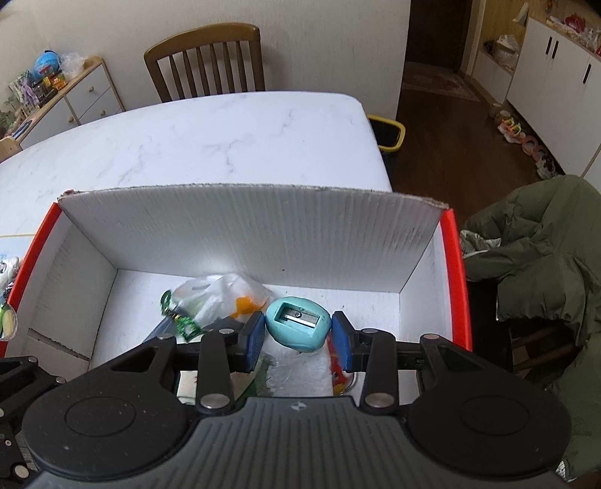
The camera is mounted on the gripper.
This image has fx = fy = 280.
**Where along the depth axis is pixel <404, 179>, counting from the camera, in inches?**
51.6 inches

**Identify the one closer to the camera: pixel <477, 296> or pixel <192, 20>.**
pixel <477, 296>

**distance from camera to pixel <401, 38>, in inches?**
31.4 inches

